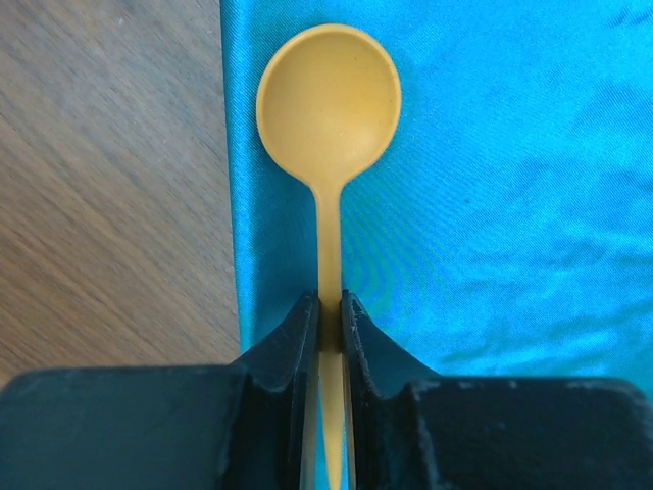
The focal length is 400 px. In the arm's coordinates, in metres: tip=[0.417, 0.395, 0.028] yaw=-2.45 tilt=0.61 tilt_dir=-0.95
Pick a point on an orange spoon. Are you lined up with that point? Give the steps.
Orange spoon: at (329, 102)
Going straight down, the gripper lands at: (330, 299)
Error right in the image: about -0.001 m
Error up in the image: about 0.067 m
Image right, in the arm's axes = (cos(yaw), sin(yaw)) = (cos(-2.45), sin(-2.45)) = (-0.770, -0.638)
Image up, in the arm's axes = (-sin(yaw), cos(yaw)) = (0.638, -0.770)
Move = error right * image right + error up * image up = -0.001 * (-0.770, -0.638) + 0.067 * (0.638, -0.770) = (0.044, -0.051) m
New position = tip + move = (0.417, 0.395) + (0.044, -0.051) = (0.461, 0.344) m
Distance to move = sqrt(0.044^2 + (-0.051)^2) = 0.067 m
Lined up (within 0.02 m)? 0.067 >= 0.02, so no
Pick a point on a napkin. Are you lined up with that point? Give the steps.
Napkin: at (490, 204)
Going straight down, the gripper lands at: (330, 299)
Error right in the image: about 0.059 m
Error up in the image: about 0.034 m
Image right, in the arm's axes = (cos(yaw), sin(yaw)) = (cos(-2.45), sin(-2.45)) = (-0.770, -0.638)
Image up, in the arm's axes = (-sin(yaw), cos(yaw)) = (0.638, -0.770)
Move = error right * image right + error up * image up = 0.059 * (-0.770, -0.638) + 0.034 * (0.638, -0.770) = (-0.024, -0.064) m
New position = tip + move = (0.417, 0.395) + (-0.024, -0.064) = (0.393, 0.331) m
Distance to move = sqrt((-0.024)^2 + (-0.064)^2) = 0.068 m
Lined up (within 0.02 m)? 0.068 >= 0.02, so no
